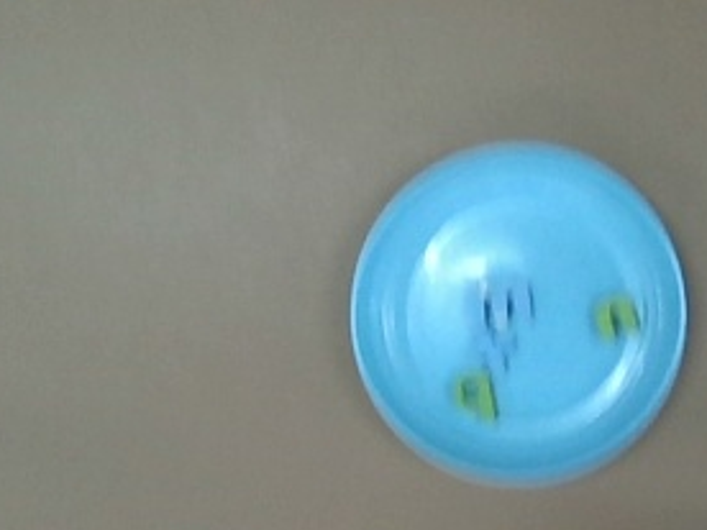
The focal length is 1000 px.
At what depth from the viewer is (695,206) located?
0.596 metres

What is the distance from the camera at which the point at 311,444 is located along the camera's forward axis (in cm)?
63.8

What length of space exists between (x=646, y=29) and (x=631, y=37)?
0.033 ft

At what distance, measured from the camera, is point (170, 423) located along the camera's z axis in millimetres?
656

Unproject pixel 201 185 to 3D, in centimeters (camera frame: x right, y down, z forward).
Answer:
(-9.7, -4.9, 65.5)

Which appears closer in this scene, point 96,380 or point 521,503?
point 521,503

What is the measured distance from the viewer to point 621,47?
0.607m

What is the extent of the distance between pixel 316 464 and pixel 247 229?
0.158 m

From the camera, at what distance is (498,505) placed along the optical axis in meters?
0.613

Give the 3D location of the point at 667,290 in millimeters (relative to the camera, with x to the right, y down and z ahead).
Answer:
(186, 15, 580)

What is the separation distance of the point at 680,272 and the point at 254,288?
0.869ft

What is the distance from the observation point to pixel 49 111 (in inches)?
26.60

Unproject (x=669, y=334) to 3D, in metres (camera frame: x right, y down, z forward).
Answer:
(0.188, 0.041, 0.579)

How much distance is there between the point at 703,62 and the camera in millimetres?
598

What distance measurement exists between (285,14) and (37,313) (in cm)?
25.4

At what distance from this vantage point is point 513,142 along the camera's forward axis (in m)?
0.618

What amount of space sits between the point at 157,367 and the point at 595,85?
13.01 inches

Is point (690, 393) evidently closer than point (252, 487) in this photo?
Yes

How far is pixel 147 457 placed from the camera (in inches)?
25.91

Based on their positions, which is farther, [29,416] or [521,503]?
[29,416]

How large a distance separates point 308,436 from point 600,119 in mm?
270
